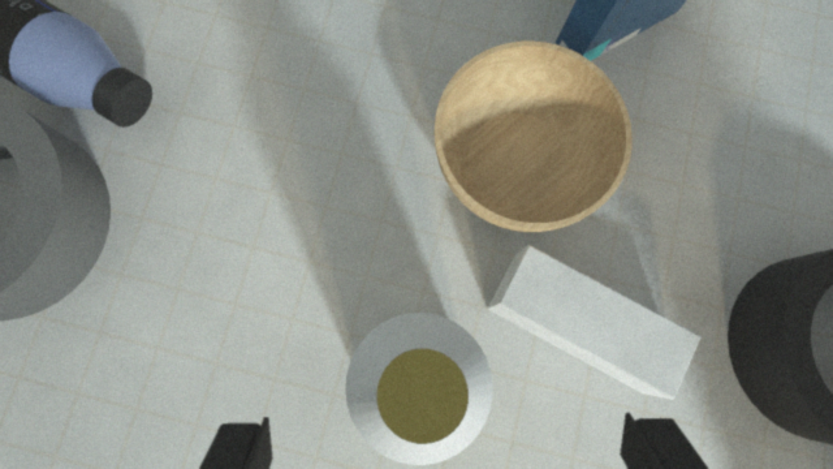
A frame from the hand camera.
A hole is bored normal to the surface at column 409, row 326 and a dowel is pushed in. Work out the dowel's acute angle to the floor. About 31°
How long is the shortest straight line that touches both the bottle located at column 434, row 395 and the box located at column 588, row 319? About 26 mm
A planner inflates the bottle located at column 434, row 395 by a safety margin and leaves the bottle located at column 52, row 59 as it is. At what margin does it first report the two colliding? About 185 mm
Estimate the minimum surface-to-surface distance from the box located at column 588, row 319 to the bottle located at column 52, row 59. About 227 mm
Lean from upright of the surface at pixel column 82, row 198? About 0°
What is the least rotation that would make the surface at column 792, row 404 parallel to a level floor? About 90°
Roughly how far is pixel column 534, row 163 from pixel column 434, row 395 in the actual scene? About 190 mm
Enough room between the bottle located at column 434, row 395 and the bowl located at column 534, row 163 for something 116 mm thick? No
